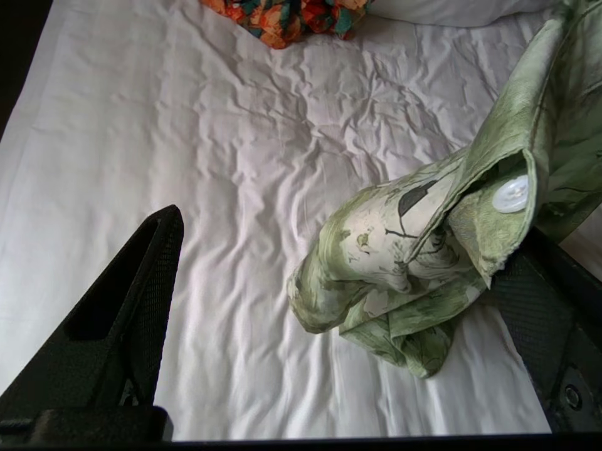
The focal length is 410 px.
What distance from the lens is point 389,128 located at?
28.17 inches

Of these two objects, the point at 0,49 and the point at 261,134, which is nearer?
the point at 261,134

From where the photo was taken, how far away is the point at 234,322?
1.679ft

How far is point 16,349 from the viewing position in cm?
44.5

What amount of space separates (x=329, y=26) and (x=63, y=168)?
1.764ft

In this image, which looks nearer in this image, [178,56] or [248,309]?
[248,309]

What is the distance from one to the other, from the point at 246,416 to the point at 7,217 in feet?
1.32

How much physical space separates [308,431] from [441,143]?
51.8 centimetres

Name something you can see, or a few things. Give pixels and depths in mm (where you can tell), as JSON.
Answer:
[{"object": "bare sheet", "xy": [200, 156], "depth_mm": 618}, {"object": "shirt", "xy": [438, 250]}]

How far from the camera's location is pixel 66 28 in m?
0.68

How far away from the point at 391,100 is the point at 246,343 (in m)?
0.51

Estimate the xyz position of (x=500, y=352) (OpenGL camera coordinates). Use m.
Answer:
(0.273, -0.175, -0.556)

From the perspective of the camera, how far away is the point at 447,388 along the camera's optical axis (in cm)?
52.3

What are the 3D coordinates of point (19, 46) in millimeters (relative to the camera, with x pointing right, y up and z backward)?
(-992, 631, -1371)

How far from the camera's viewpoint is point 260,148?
2.121 feet

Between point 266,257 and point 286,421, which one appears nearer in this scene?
point 286,421

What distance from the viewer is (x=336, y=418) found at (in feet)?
1.58

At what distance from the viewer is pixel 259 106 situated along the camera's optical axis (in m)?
0.69
